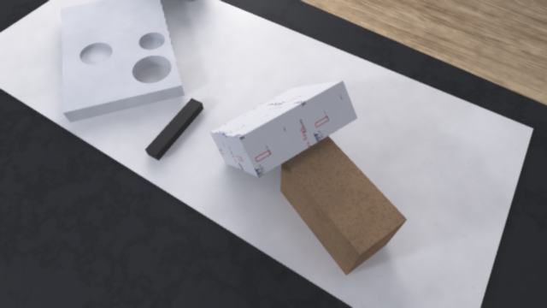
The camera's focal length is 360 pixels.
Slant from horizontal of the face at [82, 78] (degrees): 0
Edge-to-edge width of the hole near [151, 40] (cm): 3.4
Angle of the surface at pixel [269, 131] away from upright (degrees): 46
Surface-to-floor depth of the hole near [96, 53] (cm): 0.6
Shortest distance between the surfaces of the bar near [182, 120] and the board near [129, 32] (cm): 1.8
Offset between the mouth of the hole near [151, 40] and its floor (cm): 0.9
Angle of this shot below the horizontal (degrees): 58
